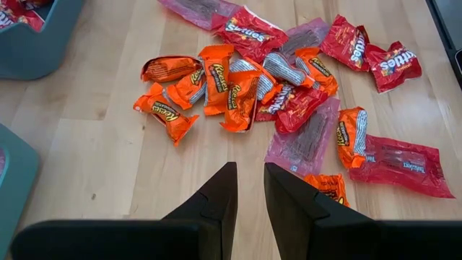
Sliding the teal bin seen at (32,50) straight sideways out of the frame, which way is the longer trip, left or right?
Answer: right
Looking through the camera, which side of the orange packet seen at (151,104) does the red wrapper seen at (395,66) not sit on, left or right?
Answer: left
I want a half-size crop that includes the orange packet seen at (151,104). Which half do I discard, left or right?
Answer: right
